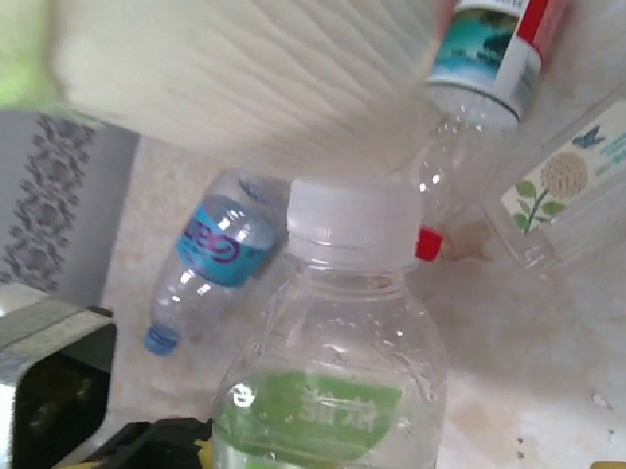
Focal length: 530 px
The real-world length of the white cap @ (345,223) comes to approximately 0.032 m.
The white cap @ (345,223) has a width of 0.020 m.
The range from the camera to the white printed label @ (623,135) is 0.242 m.
